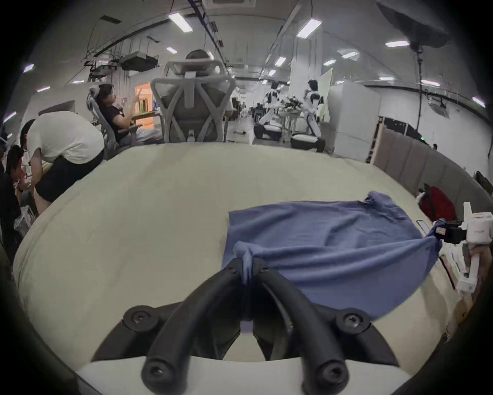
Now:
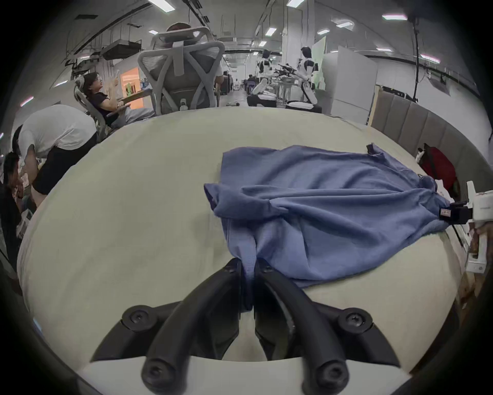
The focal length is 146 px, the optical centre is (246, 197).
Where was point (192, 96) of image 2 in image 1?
[200, 128]
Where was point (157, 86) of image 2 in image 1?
[167, 113]
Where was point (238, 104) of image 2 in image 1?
[244, 133]
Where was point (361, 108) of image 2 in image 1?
[363, 141]
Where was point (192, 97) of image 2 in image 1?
[200, 129]
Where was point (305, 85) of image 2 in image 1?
[310, 118]
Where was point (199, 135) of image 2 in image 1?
[203, 183]
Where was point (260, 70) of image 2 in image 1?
[268, 100]
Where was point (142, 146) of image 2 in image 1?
[146, 185]
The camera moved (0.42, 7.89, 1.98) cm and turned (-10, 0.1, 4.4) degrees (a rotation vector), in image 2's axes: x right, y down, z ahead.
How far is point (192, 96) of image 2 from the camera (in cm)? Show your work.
In image 1: (200, 128)
Lens distortion: too large to triangulate
Depth by eye ≈ 77.5 cm
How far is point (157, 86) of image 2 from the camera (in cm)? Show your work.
In image 1: (167, 113)
Lens distortion: too large to triangulate
Depth by eye ≈ 63.4 cm
